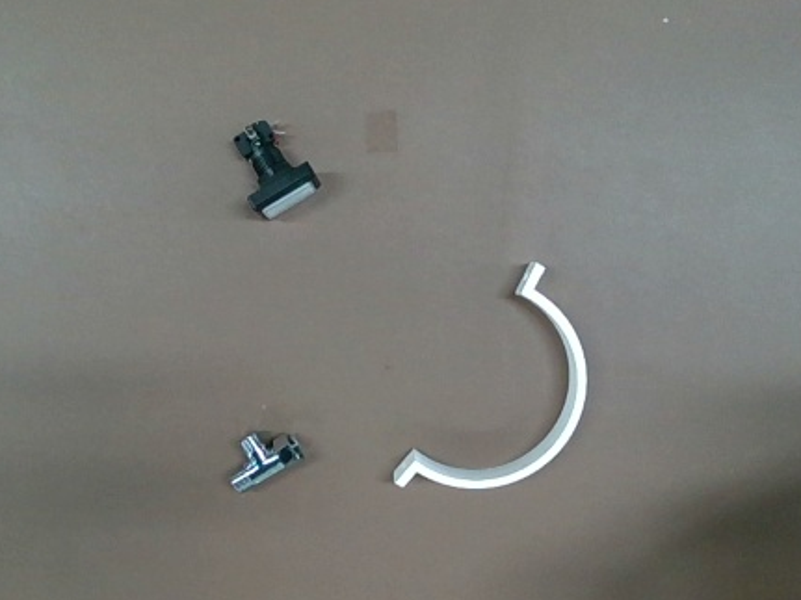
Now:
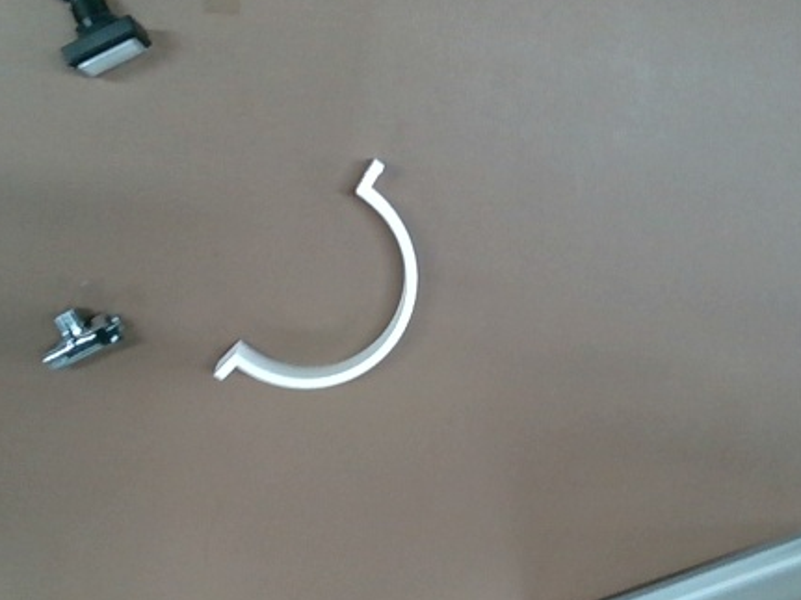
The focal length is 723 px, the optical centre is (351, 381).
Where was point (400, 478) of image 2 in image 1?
[583, 575]
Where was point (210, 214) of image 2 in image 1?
[381, 330]
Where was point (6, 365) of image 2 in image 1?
[193, 491]
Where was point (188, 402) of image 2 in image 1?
[367, 513]
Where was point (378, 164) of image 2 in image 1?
[538, 267]
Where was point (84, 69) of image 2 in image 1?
[265, 213]
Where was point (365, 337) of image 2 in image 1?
[536, 433]
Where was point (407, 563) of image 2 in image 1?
out of view
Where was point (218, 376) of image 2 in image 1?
[398, 484]
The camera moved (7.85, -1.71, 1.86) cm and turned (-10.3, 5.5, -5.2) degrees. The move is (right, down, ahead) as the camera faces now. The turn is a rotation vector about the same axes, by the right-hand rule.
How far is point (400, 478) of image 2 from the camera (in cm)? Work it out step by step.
Match in image 1: (583, 575)
Lens distortion: small
Corrected for the turn = (583, 575) rotated by (10.3, -5.5, 5.2) degrees = (491, 454)
Disparity in x = 491 − 400 = 91 px
Pixels from centre = 491 − 351 = 140 px
Depth = (focal length × move right − pixels from centre × move ahead) ÷ disparity = (723 × 7.85 − 140 × 1.86) ÷ 91 = (5675.55 − 260.4) ÷ 91 = 5415.15 ÷ 91 = 59.5 cm
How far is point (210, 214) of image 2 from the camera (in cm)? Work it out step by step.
Match in image 1: (381, 330)
Lens distortion: small
Corrected for the turn = (381, 330) rotated by (10.3, -5.5, 5.2) degrees = (322, 196)
Disparity in x = 322 − 210 = 112 px
Pixels from centre = 322 − 351 = -29 px
Depth = (focal length × move right − pixels from centre × move ahead) ÷ disparity = (723 × 7.85 − (-29) × 1.86) ÷ 112 = (5675.55 − (-53.94)) ÷ 112 = 5729.49 ÷ 112 = 51.2 cm
